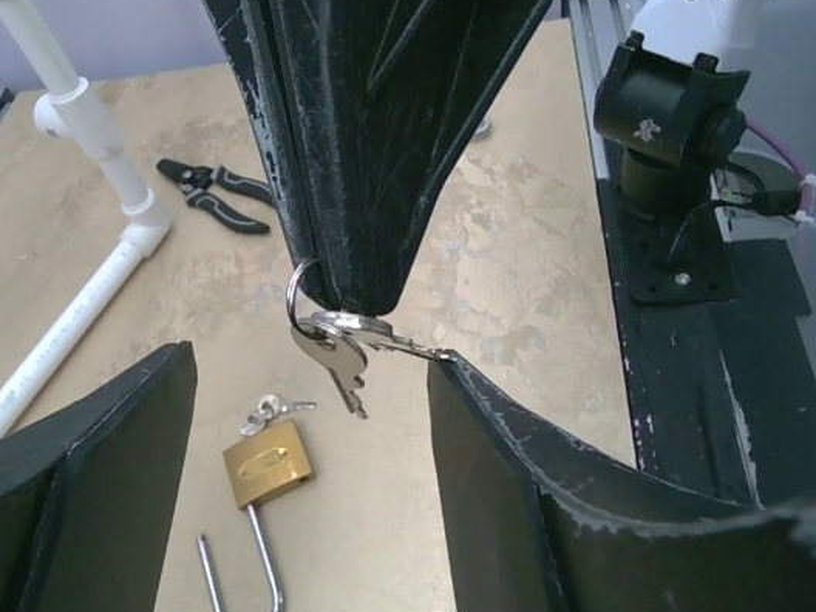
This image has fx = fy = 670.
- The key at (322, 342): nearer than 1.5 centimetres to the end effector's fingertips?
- No.
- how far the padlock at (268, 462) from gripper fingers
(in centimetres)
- Approximately 33.9 centimetres.
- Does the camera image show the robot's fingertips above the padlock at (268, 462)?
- Yes.
